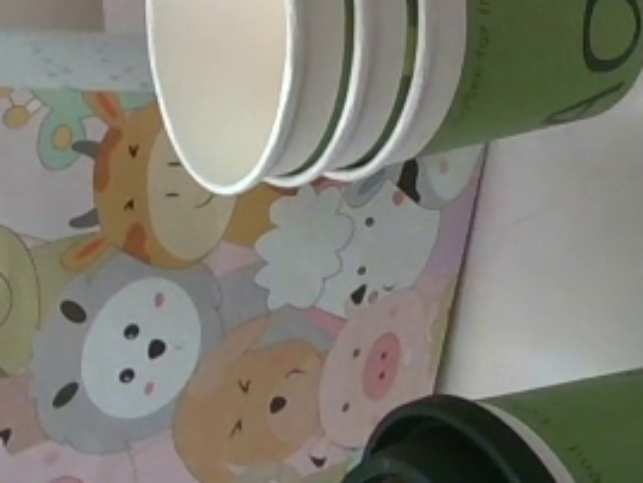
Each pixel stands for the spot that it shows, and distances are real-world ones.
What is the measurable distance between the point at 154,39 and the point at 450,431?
0.451 feet

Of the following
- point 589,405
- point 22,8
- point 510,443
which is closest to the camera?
point 510,443

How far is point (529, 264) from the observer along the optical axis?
359 millimetres

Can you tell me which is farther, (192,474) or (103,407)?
(192,474)

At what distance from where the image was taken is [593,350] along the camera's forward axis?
336 mm

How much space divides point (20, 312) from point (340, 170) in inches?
4.30

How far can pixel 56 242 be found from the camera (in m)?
0.289

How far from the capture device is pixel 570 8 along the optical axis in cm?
25.0

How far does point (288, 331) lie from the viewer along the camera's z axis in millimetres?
346

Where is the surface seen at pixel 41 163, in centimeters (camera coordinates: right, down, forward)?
(-7.8, -2.3, 27.8)

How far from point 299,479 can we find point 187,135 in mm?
165

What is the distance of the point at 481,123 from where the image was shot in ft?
0.827

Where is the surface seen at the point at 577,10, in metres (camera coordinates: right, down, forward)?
(0.071, -0.064, 0.251)

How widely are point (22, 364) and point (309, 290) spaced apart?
0.098 meters

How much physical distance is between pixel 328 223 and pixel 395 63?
0.122 meters

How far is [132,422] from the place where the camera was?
12.77 inches

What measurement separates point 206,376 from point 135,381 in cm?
2.6

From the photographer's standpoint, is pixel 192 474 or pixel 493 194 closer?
pixel 192 474

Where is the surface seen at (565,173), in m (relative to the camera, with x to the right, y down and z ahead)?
(0.089, -0.025, 0.334)

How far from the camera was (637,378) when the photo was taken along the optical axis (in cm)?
26.8

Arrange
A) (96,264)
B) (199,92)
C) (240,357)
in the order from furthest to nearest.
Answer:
(240,357) > (96,264) > (199,92)

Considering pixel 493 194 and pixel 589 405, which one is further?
pixel 493 194

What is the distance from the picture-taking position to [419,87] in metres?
0.224
